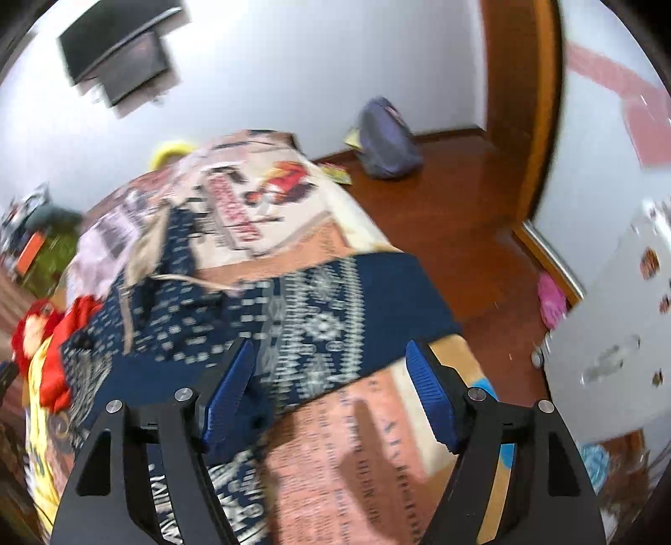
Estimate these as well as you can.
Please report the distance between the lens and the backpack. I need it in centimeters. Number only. 118.8
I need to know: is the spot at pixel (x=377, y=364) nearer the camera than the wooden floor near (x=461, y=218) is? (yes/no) yes
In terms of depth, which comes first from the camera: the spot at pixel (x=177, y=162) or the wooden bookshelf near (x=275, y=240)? not in the image
